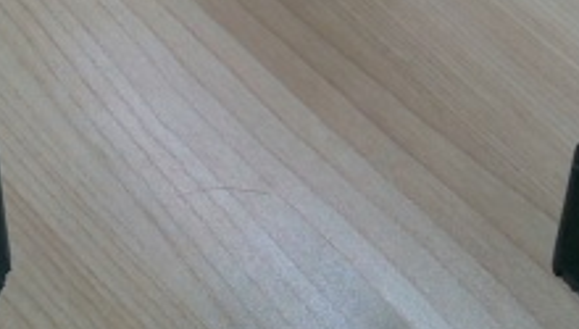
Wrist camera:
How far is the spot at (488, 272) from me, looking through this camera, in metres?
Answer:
0.148 metres or so.
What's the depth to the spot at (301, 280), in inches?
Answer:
The camera is 5.5 inches from the spot at (301, 280).
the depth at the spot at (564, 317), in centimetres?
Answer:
The depth is 14.5 centimetres.
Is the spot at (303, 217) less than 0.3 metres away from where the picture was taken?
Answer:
Yep
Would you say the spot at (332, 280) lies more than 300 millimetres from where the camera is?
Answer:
Nope
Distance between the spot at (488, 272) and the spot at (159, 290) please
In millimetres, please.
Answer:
Estimated: 80 millimetres.
